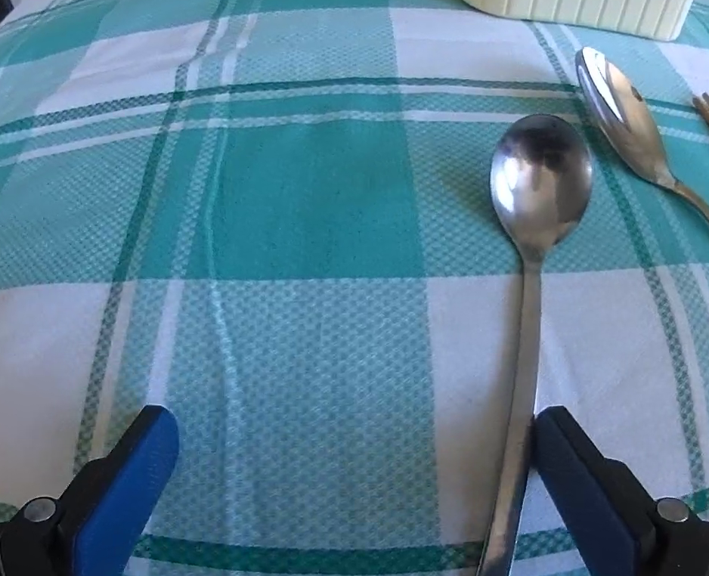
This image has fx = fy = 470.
farther target (the point at (512, 37), the tablecloth at (280, 209)): point at (512, 37)
the point at (496, 518) z distance from camera (cm): 10.0
more remote of the point at (675, 354) and the point at (459, 44): point at (459, 44)
depth at the point at (196, 110) (cm): 17.7
distance camera to the point at (162, 122) (cm): 17.5
